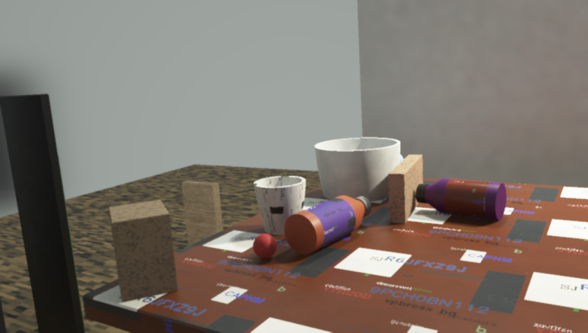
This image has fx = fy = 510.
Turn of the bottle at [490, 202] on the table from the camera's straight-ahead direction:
52 deg
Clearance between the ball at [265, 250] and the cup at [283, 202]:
6.7 centimetres
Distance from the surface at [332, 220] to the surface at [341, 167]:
22.1 centimetres
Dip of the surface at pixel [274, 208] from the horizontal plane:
81 deg
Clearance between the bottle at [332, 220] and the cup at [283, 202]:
3.1 centimetres
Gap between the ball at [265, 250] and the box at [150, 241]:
10.2 centimetres
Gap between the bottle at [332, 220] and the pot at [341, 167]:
10.6 centimetres
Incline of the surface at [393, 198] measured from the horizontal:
90 deg
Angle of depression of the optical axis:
11 deg
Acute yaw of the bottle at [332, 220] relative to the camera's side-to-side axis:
50 deg
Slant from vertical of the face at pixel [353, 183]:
9 deg
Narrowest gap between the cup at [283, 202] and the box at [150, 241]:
15.2 centimetres
